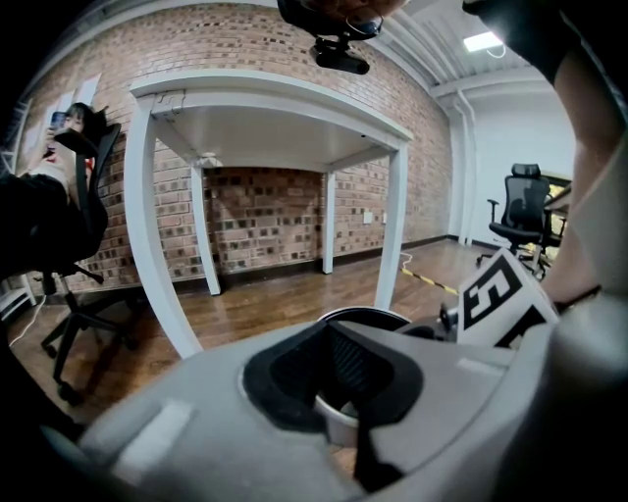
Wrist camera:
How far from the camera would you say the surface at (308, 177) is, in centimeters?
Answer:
83.3 cm, roughly.
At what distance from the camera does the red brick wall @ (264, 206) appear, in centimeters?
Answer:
76.3 cm or so.
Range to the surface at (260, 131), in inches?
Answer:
It's roughly 13.5 in from the lens.
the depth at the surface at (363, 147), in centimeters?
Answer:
Roughly 47.7 cm from the viewpoint.
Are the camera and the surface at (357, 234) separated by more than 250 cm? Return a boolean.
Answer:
false
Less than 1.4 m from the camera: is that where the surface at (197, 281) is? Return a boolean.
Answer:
true
